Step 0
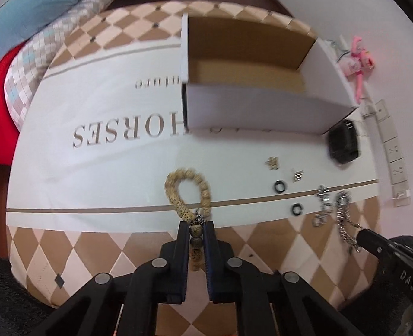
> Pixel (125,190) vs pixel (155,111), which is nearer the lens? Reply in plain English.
Pixel (125,190) is closer to the camera.
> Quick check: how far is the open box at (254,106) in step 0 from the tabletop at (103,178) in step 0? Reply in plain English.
Roughly 16.5 cm.
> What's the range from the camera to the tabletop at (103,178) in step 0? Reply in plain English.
Maybe 17.2 cm.
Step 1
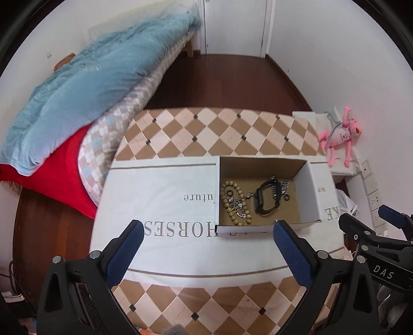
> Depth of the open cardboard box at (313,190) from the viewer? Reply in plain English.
Maybe 23.7 cm.
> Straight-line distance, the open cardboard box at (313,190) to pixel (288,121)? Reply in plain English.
Just about 27.1 cm.
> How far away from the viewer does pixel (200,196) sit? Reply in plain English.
It's about 31.4 cm away.
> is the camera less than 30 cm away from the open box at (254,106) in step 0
Yes.
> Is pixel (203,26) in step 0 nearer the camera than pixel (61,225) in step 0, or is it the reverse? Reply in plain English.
Going with pixel (61,225) in step 0.
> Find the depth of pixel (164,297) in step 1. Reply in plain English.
21.6 cm.
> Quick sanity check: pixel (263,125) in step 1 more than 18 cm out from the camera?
Yes.
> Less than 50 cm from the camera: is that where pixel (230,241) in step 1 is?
Yes.
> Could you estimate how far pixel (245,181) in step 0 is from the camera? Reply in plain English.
Approximately 18.4 cm.
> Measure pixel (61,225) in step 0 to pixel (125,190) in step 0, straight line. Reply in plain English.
Approximately 9.2 cm.
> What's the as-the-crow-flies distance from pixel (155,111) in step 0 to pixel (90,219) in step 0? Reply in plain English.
Looks like 13.8 cm.
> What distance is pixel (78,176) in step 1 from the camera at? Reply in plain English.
Close to 33.8 cm.
